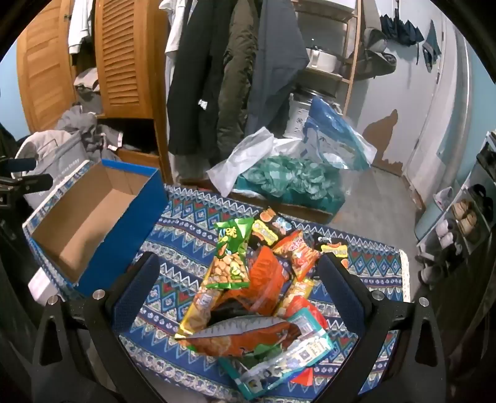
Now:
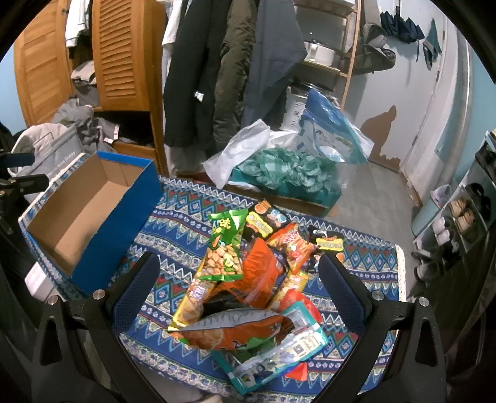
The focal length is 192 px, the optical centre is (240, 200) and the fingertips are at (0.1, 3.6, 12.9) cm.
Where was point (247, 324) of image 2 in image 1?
[254, 331]
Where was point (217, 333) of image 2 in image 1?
[224, 340]
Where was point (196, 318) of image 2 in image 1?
[202, 325]
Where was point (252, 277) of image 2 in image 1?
[258, 285]
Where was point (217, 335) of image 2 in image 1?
[225, 342]
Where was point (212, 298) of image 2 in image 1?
[219, 306]
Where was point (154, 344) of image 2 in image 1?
[160, 351]
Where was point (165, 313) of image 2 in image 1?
[172, 320]
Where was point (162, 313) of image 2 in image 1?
[168, 321]
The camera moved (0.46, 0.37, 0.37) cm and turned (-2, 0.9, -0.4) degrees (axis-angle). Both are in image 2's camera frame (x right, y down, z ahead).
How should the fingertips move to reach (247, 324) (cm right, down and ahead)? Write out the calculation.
Match in image 1: (254, 331)
Lens distortion: too large to triangulate
Estimated depth: about 19.5 cm
Right of the camera: about 0.9 cm
Down from the camera: about 14.9 cm
From the fingertips = (right, down, depth) - fingertips = (0.9, 14.9, 19.5) - (0.1, 3.6, 12.9) = (0.8, 11.3, 6.6) cm
Between the fingers? no
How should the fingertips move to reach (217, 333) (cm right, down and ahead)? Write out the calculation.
Match in image 1: (224, 340)
Lens distortion: too large to triangulate
Estimated depth: about 19.4 cm
Right of the camera: about -2.8 cm
Down from the camera: about 16.4 cm
From the fingertips = (right, down, depth) - fingertips = (-2.8, 16.4, 19.4) - (0.1, 3.6, 12.9) = (-2.9, 12.8, 6.5) cm
Between the fingers? no
